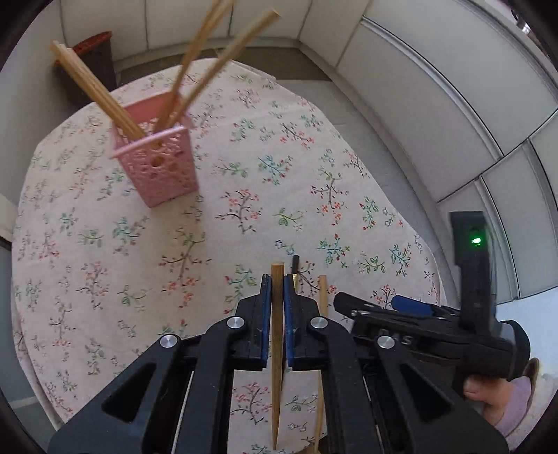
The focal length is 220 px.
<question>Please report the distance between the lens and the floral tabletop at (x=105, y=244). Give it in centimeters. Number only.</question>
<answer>19.0</answer>
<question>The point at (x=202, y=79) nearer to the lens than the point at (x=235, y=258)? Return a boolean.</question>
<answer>True</answer>
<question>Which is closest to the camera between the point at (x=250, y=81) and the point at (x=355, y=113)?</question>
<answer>point at (x=250, y=81)</answer>
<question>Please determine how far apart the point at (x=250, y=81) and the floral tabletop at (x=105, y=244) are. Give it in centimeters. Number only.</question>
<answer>35.9</answer>
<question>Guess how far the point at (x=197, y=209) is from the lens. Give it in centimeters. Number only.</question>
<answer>23.3</answer>
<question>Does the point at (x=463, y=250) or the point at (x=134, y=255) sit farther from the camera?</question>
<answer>point at (x=134, y=255)</answer>
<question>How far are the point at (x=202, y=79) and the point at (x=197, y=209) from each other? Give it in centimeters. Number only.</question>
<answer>14.6</answer>
